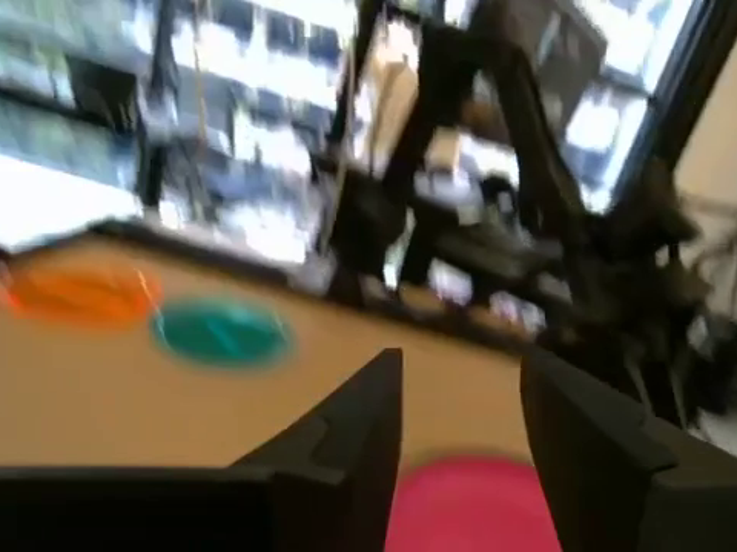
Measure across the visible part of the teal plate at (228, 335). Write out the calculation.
Real size: about 15.2 cm
Edges: (152, 321), (288, 344)
Size in pixels = sqrt((288 - 152)^2 + (344 - 321)^2) = 138 px
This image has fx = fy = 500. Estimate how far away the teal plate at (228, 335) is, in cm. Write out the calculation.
Distance = focal length * real size / size in pixels = 500 * 15.2 / 138 = 55.1 cm
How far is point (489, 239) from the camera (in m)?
1.111
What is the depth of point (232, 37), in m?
2.863
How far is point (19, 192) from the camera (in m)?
2.615
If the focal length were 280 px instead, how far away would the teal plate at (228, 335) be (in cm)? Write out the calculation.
Distance = focal length * real size / size in pixels = 280 * 15.2 / 138 = 30.8 cm
